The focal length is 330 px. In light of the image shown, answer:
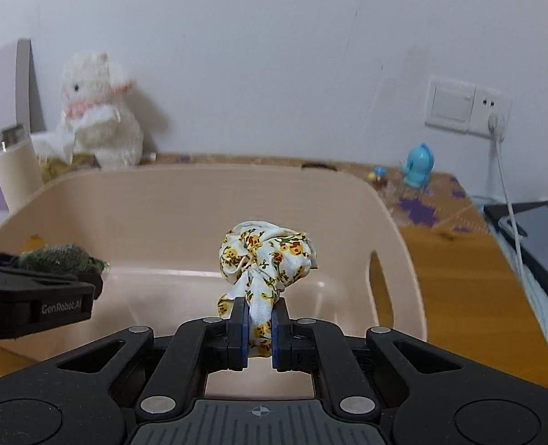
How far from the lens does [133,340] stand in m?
0.080

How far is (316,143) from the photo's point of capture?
1.896ft

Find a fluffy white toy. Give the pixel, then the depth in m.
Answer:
(96, 123), 0.459 m

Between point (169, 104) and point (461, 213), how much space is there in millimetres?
522

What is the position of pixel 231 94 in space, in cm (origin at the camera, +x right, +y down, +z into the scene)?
(-7.1, -21.9, 54.6)

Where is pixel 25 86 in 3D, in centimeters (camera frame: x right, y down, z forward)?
(-51.5, -29.0, 52.3)

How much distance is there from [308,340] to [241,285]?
46 mm

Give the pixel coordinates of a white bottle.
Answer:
[16, 168]

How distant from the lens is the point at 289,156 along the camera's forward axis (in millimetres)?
597

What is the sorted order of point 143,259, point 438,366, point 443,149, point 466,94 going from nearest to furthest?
point 438,366
point 143,259
point 466,94
point 443,149

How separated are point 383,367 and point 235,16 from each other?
54.8cm

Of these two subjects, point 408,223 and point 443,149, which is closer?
point 408,223

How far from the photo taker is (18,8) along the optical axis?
1.478ft

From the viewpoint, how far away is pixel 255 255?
14.2 cm

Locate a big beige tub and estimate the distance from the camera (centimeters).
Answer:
(189,200), 29.6 centimeters

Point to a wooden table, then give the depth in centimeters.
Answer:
(456,273), 34.3 centimeters

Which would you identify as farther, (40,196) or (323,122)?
(323,122)

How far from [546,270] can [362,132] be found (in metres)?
0.388

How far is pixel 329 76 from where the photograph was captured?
51.1 centimetres

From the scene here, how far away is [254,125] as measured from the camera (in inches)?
22.57

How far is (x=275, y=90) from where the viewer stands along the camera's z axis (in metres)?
0.535
